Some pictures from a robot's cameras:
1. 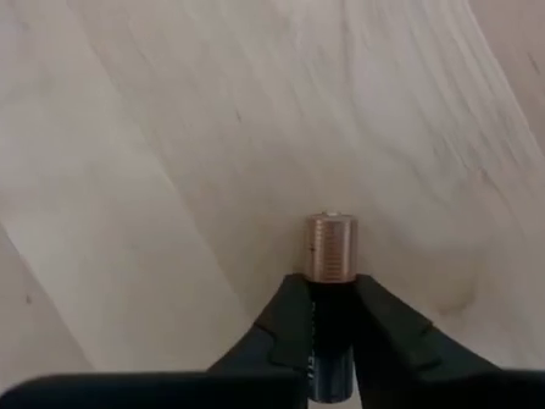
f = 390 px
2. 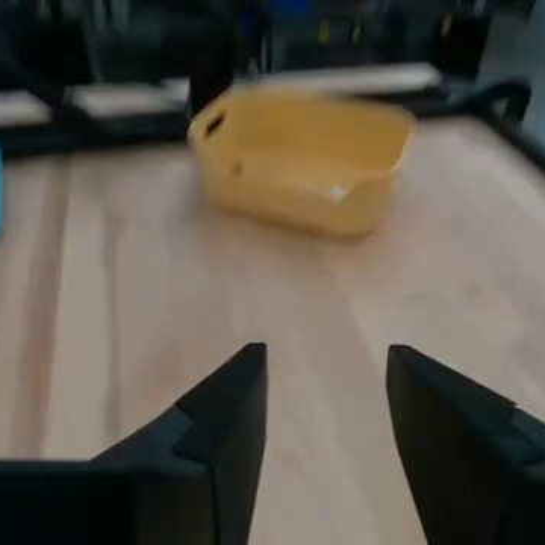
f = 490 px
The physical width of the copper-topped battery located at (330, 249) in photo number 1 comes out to 0.012 metres.
